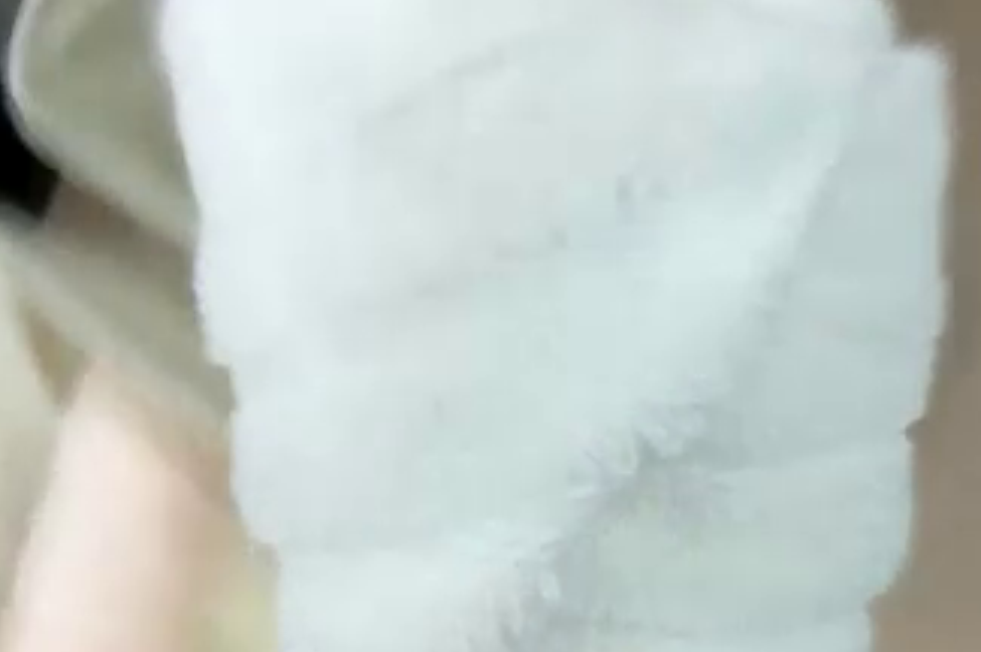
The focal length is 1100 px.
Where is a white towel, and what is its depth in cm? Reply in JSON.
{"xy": [568, 487], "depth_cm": 8.7}
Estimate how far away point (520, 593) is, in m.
0.090
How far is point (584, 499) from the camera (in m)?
0.088
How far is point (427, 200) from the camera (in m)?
0.085
